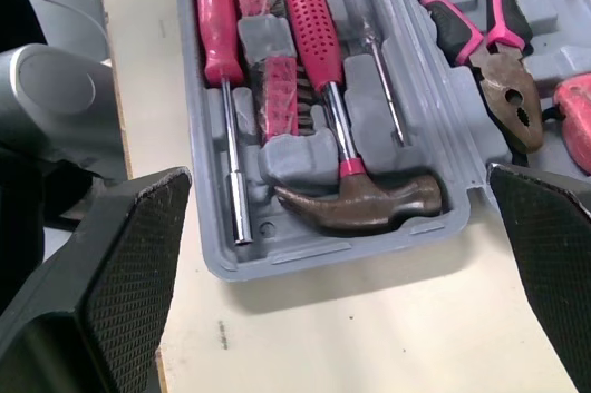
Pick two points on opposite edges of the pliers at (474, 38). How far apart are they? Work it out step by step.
True size ≈ 4.9 cm
Edges: (444, 52), (523, 16)
Size in the image = √((523 - 444)² + (52 - 16)²) = 87 px
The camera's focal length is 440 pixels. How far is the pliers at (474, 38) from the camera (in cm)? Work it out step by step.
Depth = focal length · true size / size in the image = 440 · 4.9 / 87 = 24.8 cm
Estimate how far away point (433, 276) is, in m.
0.197
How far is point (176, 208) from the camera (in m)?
0.094
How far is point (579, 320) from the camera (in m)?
0.072
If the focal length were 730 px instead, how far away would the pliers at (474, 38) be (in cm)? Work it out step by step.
Depth = focal length · true size / size in the image = 730 · 4.9 / 87 = 41.1 cm
